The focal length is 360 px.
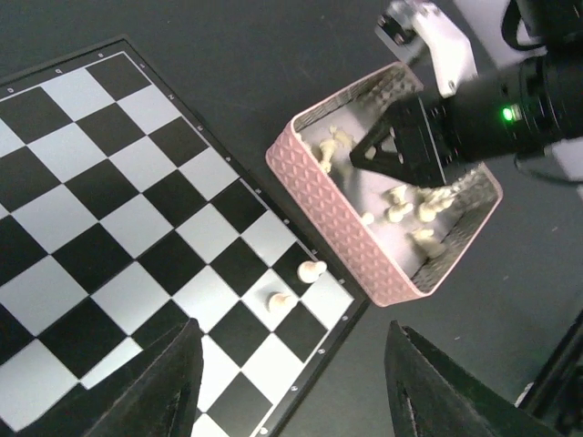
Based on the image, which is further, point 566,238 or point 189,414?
point 566,238

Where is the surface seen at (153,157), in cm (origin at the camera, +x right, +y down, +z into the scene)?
(-9.6, -4.4, 24.5)

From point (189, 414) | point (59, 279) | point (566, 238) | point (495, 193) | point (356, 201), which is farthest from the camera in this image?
point (566, 238)

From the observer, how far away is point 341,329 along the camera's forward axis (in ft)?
0.868

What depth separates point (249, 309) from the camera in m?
0.239

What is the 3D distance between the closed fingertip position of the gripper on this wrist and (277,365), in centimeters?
15.3

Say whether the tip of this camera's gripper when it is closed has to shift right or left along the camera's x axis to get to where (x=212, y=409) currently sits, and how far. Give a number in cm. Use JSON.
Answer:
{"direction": "left", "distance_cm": 4.8}

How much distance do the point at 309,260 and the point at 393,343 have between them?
0.182m

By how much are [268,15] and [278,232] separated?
239mm

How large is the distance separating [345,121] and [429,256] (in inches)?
6.04

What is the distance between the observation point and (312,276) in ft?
0.848

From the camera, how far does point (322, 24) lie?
0.395 meters

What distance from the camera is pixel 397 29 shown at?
0.240 metres

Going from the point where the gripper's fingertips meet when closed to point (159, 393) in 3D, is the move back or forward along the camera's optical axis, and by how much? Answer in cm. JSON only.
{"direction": "back", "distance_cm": 2.7}

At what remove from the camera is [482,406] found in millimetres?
54

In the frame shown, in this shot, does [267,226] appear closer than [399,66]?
Yes

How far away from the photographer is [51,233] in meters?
0.204

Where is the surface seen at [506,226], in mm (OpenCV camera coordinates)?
(251, 6, 416)

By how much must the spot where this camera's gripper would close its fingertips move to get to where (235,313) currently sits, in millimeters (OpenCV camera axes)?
(-38, 28, 139)

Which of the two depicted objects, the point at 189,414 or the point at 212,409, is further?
the point at 212,409

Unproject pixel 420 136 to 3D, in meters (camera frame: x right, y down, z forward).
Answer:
(0.083, -0.055, 0.232)

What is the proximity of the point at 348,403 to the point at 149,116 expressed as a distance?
255 mm

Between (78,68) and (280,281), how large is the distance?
203 mm

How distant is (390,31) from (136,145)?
0.192 metres

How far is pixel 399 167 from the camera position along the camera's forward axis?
0.273 metres

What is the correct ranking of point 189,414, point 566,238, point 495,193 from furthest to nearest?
point 566,238
point 495,193
point 189,414

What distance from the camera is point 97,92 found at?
0.800 ft
